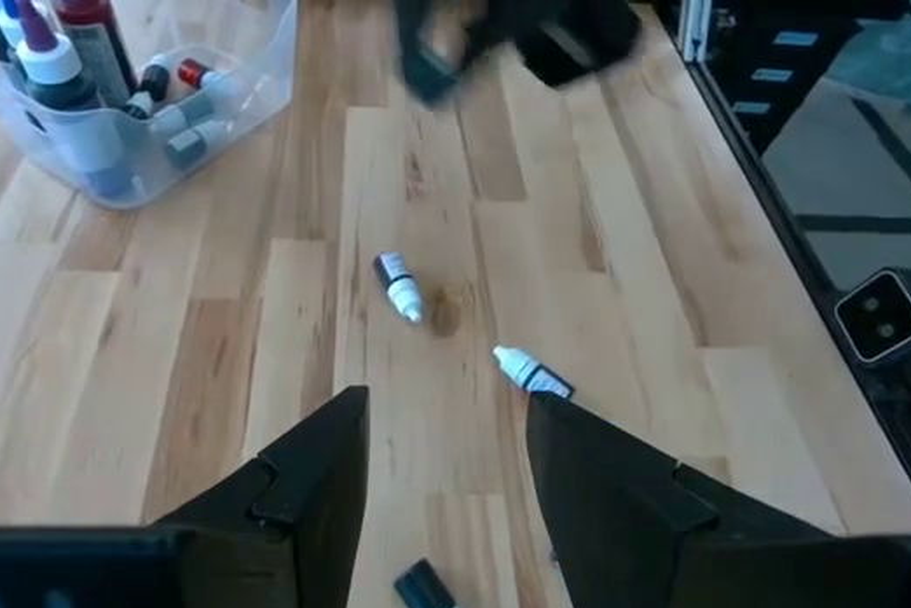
Prompt: Quick one: down or up in the image to get the gripper lined up with the white cap at <53, 67>?
Response: Up

Prompt: Across the image, toward the white cap at <53, 67>, which way does the bottle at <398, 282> need to go? Left or right?
Response: Left

Prompt: Starting from the white cap at <53, 67>, which way in the image do you go to reach the bottle: up or down?
Response: Down

